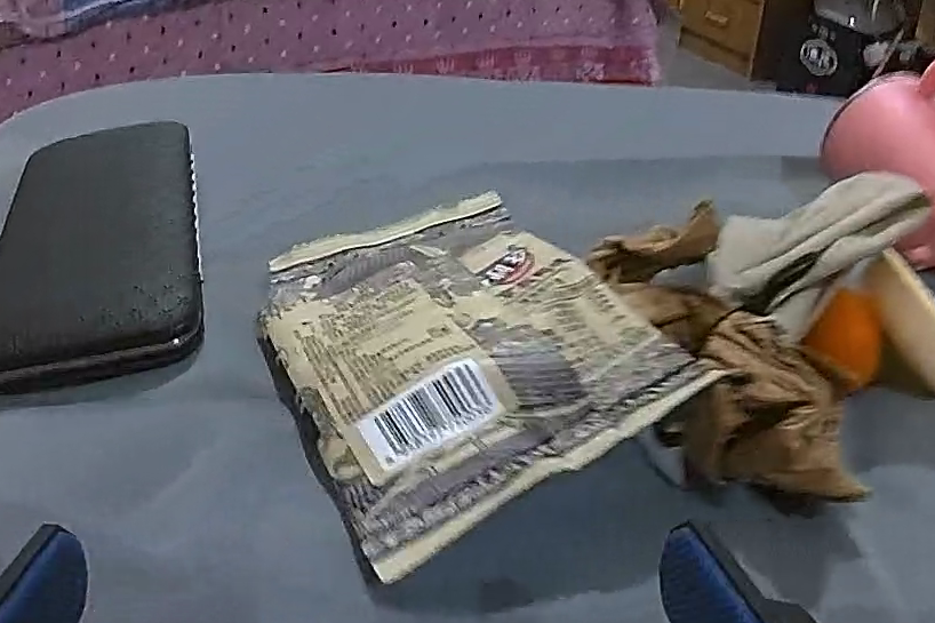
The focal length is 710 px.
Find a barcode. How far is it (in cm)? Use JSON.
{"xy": [455, 398], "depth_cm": 16.9}
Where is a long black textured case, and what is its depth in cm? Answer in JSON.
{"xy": [93, 290], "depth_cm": 22.2}
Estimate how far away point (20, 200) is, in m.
0.267
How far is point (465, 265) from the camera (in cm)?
21.4
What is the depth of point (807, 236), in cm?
19.4
